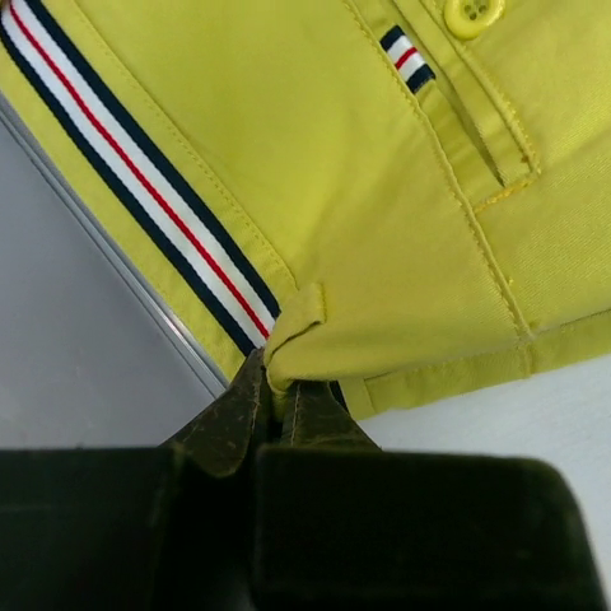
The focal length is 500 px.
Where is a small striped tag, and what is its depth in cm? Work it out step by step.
Position in the image: (413, 69)
Opposite edges: (388, 32), (423, 83)
Apparent size = √((423 - 388)² + (83 - 32)²) = 62 px
True size ≈ 1.8 cm
Depth = focal length × true size / apparent size = 500 × 1.8 / 62 = 14.5 cm
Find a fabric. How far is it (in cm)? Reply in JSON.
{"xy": [500, 217], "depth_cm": 14.5}
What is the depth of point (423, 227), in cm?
15.0
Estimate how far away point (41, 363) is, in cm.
18.6
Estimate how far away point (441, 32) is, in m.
0.142
